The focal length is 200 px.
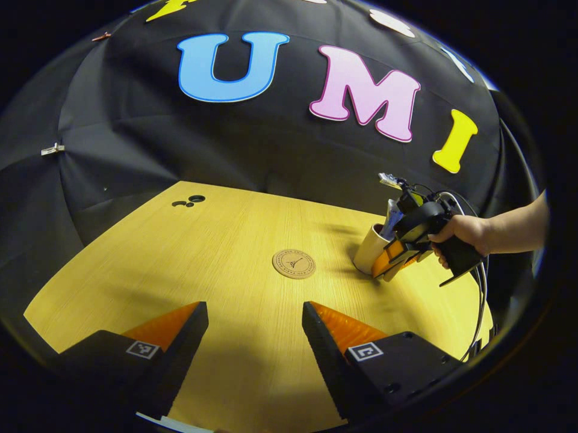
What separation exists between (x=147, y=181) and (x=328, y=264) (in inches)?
25.81

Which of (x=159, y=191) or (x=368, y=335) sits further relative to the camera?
(x=159, y=191)

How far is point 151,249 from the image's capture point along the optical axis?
0.30 meters

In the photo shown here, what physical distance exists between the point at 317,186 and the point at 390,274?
0.41m

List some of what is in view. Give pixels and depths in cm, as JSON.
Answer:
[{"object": "toothpaste", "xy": [391, 218], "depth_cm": 33.3}, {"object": "coaster", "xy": [294, 264], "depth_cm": 37.1}, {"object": "desktop", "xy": [174, 264], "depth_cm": 29.0}, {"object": "cup", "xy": [369, 257], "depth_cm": 36.3}]

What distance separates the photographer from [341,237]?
1.678 feet

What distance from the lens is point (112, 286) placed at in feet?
0.64

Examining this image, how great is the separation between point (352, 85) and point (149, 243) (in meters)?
0.69

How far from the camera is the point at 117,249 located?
10.52 inches

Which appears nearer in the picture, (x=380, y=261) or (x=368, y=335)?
(x=368, y=335)

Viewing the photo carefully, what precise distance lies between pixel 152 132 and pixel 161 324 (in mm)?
640

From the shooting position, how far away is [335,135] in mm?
513

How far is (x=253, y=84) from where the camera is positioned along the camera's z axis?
1.290 feet

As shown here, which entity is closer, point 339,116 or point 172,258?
point 172,258

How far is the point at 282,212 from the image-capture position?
572 millimetres

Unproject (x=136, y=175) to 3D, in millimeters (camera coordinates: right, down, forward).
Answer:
(-522, -170, 505)

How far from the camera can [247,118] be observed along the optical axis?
472mm

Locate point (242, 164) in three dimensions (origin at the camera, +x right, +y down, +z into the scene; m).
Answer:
(-0.142, -0.190, 0.581)
